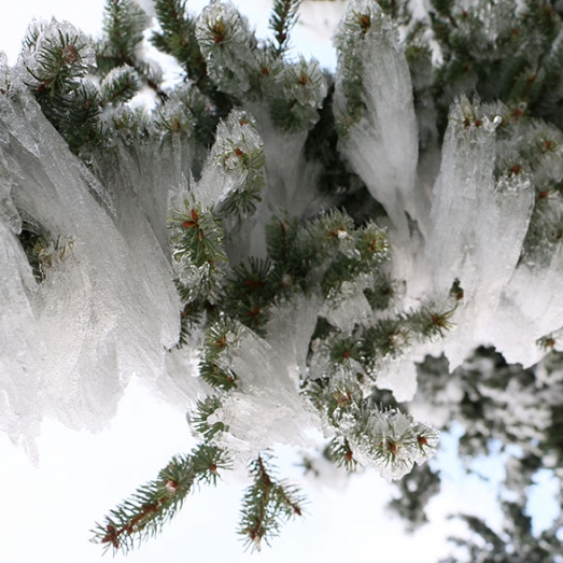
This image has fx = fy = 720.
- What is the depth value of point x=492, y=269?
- 42.0 centimetres
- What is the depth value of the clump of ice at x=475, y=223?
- 41.3 centimetres
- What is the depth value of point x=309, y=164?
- 46.7 centimetres
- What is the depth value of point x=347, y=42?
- 40.5 centimetres
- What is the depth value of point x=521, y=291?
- 45.1 centimetres
